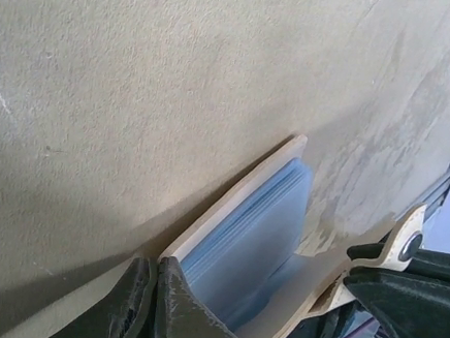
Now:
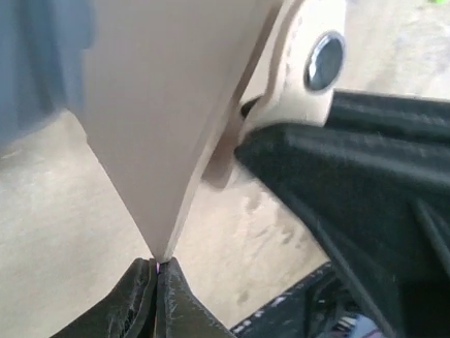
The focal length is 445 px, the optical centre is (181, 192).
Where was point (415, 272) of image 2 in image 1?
moved
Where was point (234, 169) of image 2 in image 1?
moved
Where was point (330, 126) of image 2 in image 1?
moved
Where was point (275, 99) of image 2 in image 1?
moved
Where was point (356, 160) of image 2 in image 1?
moved
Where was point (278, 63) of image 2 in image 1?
moved
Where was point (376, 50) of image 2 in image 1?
[443, 35]
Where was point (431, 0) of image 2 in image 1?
out of view
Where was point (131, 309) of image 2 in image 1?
on the gripper
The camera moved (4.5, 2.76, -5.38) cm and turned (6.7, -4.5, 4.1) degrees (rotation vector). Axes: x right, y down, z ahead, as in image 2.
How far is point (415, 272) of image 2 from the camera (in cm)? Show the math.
Match in image 1: it moved, so can't triangulate
Depth ≈ 11.7 cm
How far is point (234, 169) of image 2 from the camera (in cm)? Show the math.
Match in image 1: it moved, so can't triangulate
Depth ≈ 9.9 cm
